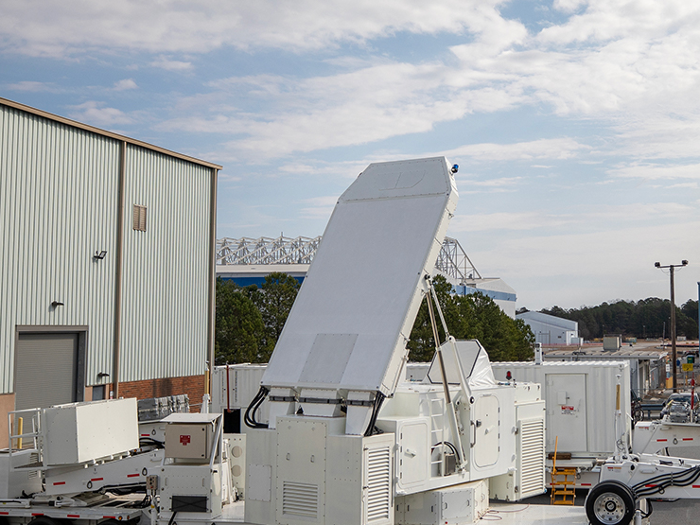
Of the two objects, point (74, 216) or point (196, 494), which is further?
point (74, 216)

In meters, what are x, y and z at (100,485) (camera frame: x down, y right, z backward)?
(3.54, -3.84, -15.75)

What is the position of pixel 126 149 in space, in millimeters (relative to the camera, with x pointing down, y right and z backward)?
(-4065, -7784, -34982)

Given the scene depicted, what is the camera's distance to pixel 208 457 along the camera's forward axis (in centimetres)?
1415

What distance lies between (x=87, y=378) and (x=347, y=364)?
22.8 metres

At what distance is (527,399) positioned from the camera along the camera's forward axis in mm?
14895

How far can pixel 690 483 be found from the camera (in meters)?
12.8

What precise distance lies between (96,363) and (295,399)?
22480 mm

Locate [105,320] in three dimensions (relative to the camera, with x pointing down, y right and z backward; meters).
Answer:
(1.98, -8.25, -34.22)

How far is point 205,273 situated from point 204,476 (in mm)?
26355

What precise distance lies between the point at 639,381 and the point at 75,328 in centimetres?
2451

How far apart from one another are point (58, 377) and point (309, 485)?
2241 centimetres

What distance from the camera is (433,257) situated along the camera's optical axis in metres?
12.7

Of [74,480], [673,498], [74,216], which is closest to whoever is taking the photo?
[673,498]

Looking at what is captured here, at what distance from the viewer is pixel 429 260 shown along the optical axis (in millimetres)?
12714

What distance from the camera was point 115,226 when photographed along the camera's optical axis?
3450 cm

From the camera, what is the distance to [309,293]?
13642 mm

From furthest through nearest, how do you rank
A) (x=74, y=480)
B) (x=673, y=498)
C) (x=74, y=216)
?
(x=74, y=216) → (x=74, y=480) → (x=673, y=498)

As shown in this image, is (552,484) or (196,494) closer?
(196,494)

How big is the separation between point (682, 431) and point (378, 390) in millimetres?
11584

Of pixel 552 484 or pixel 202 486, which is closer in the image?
pixel 202 486

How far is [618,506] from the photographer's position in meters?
12.4

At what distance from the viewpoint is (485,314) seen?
51851mm
